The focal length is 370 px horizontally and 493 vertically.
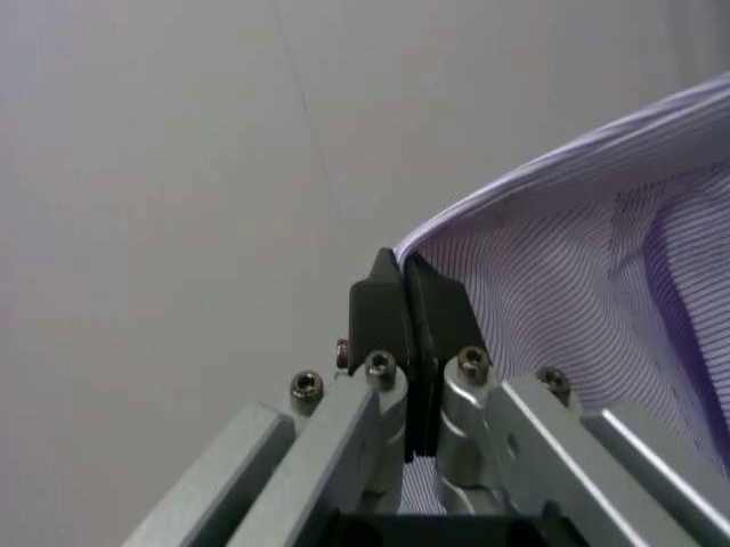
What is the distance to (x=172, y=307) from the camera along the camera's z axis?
1.266 feet

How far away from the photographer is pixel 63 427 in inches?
14.04

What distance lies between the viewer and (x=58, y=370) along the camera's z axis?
1.171 ft

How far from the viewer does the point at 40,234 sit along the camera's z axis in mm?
345

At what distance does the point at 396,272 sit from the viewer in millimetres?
136

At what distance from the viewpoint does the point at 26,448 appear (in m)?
0.34

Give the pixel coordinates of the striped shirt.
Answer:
(569, 262)

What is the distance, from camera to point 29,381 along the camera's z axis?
0.34 meters
